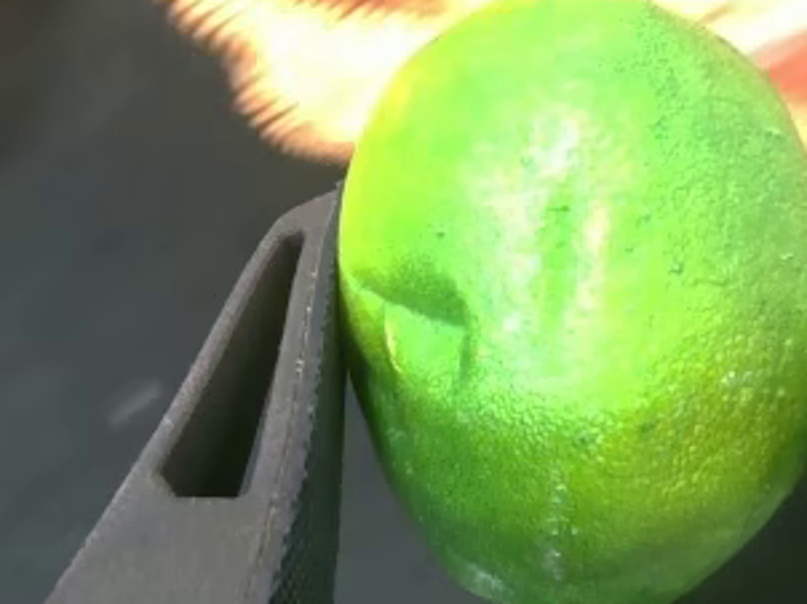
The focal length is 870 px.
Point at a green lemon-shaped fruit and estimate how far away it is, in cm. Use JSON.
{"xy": [586, 241], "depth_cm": 8.5}
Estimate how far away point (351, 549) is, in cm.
20.8
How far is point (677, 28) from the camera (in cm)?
9.7
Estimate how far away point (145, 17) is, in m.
0.229
